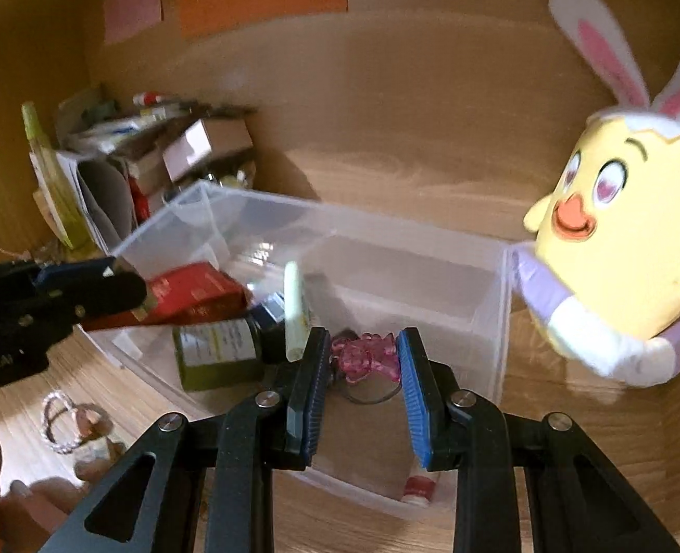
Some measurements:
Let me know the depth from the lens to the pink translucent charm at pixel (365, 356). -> 130 millimetres
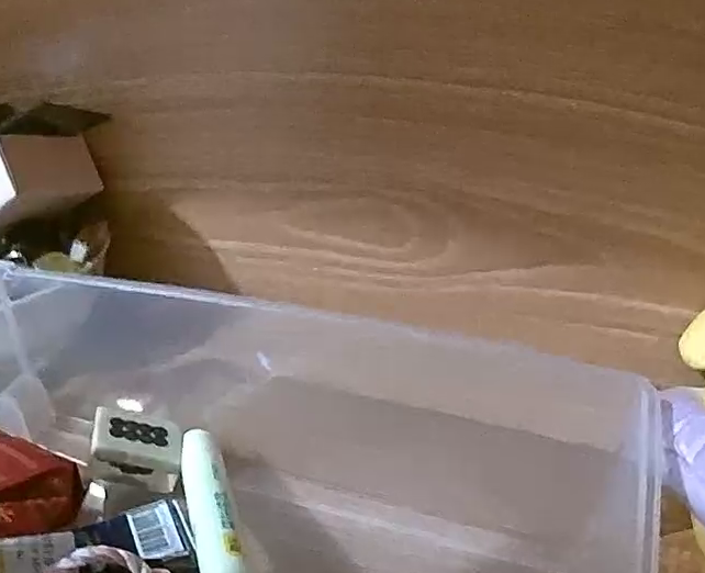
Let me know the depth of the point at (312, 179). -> 317 millimetres
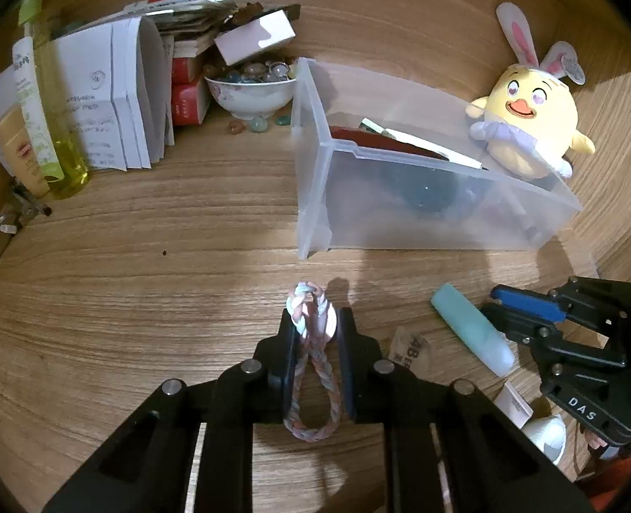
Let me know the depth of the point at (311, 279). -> 149 millimetres
